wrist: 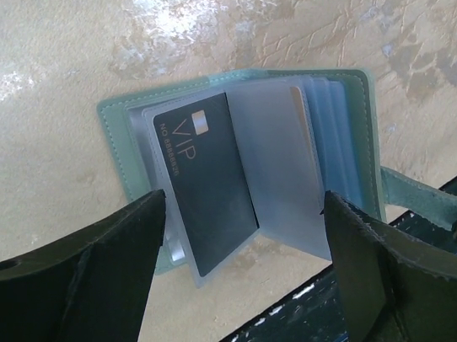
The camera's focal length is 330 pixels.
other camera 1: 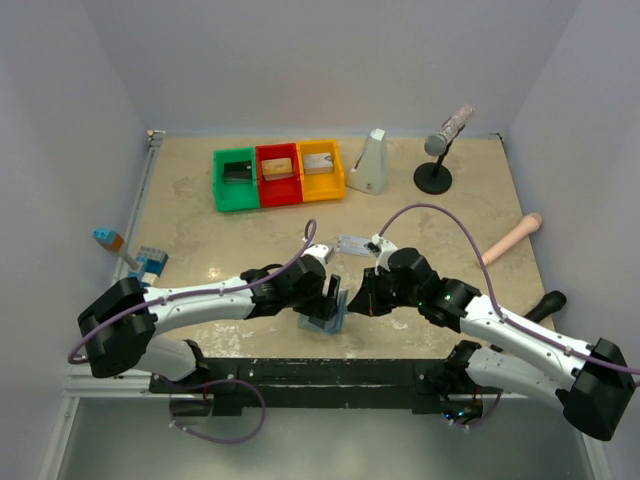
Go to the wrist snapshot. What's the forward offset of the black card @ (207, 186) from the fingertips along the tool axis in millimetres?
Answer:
16
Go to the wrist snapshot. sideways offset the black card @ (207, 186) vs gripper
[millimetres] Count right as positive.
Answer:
-20
